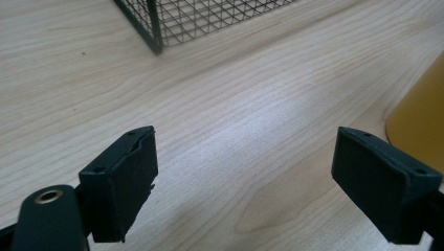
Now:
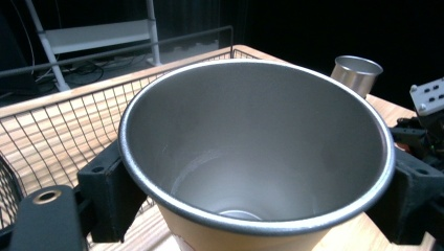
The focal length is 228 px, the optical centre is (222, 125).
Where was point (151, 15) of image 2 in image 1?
out of view
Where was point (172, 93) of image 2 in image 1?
out of view
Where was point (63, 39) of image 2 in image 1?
out of view
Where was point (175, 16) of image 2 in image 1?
out of view
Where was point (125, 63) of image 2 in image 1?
out of view
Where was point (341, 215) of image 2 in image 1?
moved
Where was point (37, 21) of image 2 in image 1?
out of view
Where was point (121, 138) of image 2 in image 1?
moved
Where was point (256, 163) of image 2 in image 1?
out of view
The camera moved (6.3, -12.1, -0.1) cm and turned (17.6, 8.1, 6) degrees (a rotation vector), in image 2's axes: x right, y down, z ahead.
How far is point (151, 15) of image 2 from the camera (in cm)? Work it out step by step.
In image 1: out of view, so can't triangulate
Depth by eye ~ 173.7 cm
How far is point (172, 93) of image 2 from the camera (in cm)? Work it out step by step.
In image 1: out of view, so can't triangulate
Depth by eye ~ 9.3 cm
